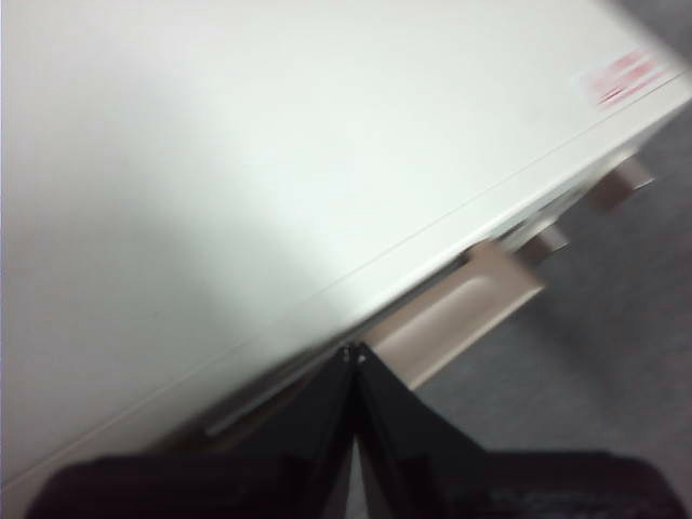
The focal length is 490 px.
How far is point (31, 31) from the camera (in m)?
0.169
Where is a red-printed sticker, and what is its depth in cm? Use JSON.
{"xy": [631, 78], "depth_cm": 21.4}
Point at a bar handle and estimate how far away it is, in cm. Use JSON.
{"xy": [460, 313], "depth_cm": 16.6}
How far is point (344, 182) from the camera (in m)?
0.166
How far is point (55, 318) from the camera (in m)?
0.132
